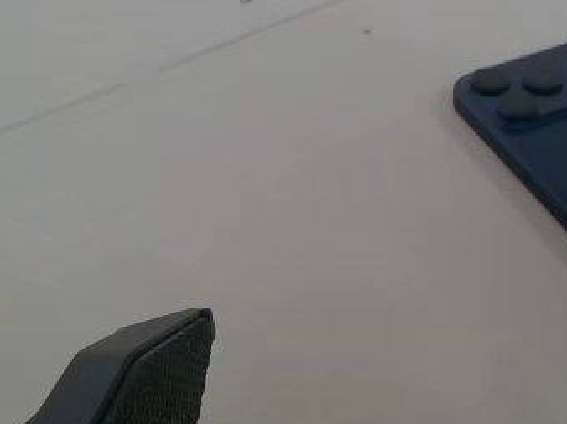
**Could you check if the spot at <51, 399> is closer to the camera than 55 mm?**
no

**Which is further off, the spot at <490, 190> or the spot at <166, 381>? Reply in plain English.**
The spot at <490, 190> sits farther back.

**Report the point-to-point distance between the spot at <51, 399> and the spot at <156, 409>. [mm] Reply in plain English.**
Best guess: 14 mm.

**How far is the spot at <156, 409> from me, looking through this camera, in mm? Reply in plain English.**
About 79 mm from the camera.

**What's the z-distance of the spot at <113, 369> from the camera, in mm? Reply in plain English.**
Close to 74 mm.

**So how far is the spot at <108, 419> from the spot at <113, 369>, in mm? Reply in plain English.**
About 8 mm.

